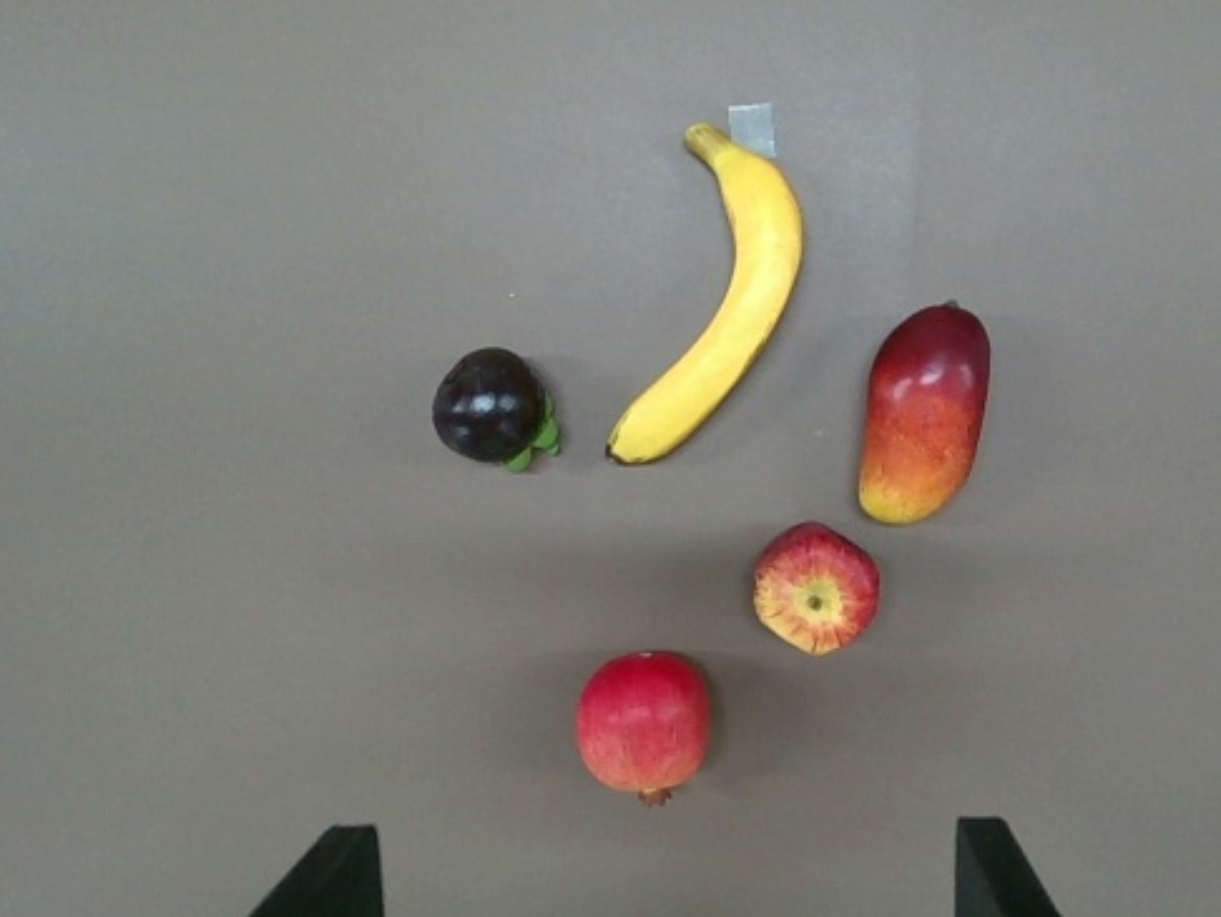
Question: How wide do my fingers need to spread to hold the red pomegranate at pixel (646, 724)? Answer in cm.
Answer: 7.4 centimetres.

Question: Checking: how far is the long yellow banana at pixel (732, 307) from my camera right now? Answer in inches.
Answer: 20.5 inches.

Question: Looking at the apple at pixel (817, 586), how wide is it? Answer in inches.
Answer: 2.7 inches.

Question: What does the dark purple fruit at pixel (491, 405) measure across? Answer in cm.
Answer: 6.3 centimetres.

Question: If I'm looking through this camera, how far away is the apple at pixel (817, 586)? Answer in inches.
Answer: 20.4 inches.

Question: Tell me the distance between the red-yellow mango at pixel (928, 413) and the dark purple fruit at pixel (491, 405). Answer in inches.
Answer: 9.1 inches.

